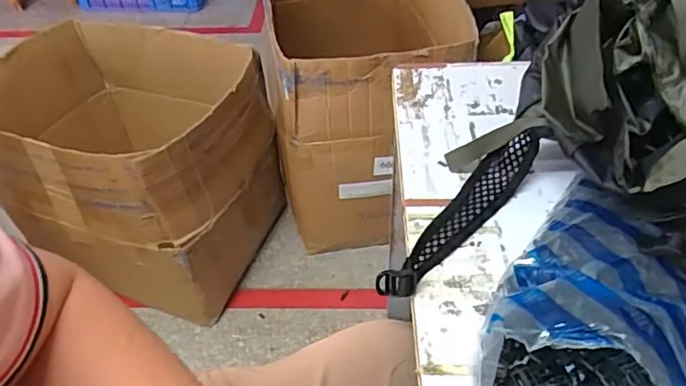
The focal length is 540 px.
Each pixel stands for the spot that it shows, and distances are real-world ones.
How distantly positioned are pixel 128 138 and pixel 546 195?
4.391 feet

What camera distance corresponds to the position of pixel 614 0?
49.6 cm

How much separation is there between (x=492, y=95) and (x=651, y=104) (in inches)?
10.18

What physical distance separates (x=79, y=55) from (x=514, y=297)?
133.3 centimetres

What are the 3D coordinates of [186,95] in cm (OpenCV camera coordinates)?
(-41.7, -25.9, 144.0)

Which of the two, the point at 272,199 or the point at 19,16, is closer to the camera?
the point at 272,199

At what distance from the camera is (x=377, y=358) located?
52.3 cm

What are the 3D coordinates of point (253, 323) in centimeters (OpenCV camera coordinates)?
(-21.9, 32.0, 132.1)

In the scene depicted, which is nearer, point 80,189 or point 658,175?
point 658,175

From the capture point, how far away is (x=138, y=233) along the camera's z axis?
1.103m

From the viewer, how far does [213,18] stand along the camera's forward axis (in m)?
2.347

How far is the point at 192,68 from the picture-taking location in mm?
1363

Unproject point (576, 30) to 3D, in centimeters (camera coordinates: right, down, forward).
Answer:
(23.2, -16.2, 55.2)

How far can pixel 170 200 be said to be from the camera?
41.61 inches

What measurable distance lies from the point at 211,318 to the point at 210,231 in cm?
26.1

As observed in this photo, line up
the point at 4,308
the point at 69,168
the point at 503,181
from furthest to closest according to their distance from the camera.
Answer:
1. the point at 69,168
2. the point at 503,181
3. the point at 4,308

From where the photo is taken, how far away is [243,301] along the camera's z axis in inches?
53.35

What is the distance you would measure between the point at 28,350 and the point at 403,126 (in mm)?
480

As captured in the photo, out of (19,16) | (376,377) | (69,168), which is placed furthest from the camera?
(19,16)

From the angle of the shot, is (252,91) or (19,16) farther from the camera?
(19,16)

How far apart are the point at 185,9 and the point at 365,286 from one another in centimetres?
168.4

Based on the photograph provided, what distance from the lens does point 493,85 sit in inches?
28.21

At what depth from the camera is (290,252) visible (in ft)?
4.824
